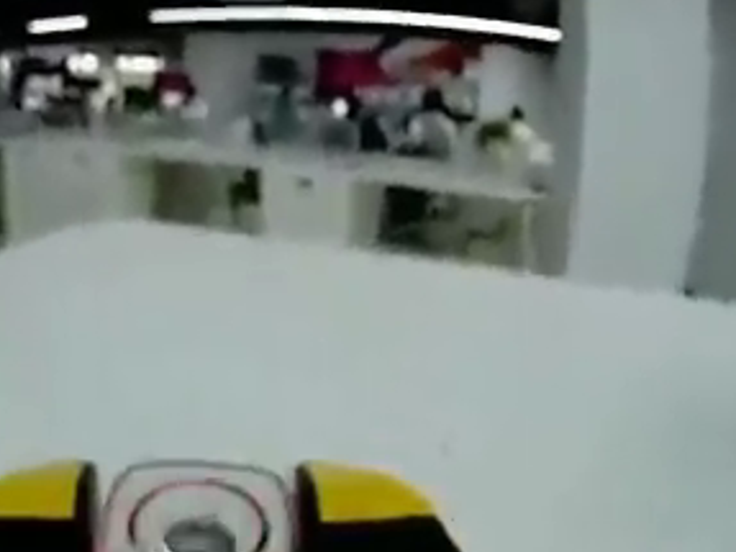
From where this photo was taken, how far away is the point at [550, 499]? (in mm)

387mm or so.

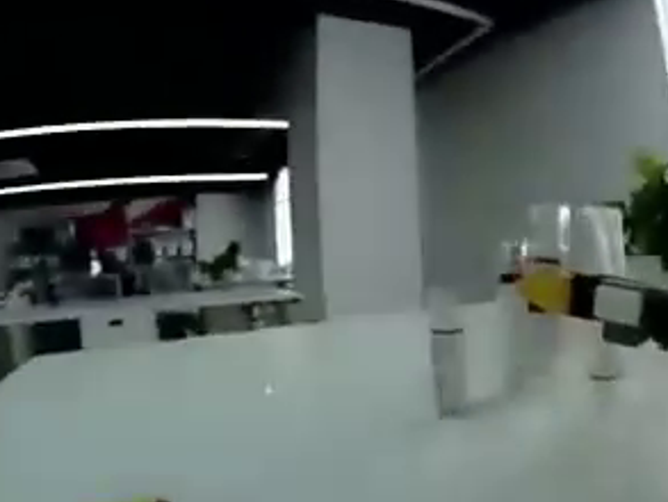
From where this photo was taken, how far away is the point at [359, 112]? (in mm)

3011mm or so.

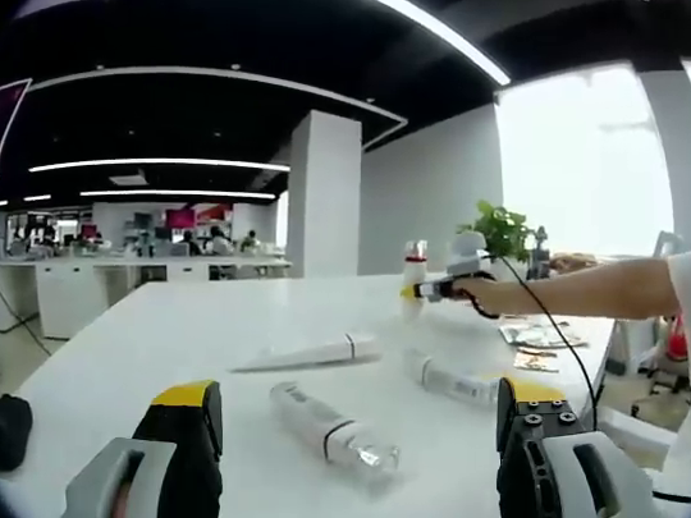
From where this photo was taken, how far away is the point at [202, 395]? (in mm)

83mm or so.

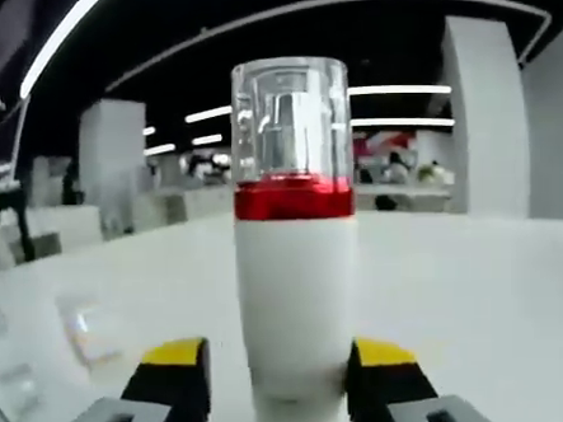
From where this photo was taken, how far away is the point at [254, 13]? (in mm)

2295mm or so.

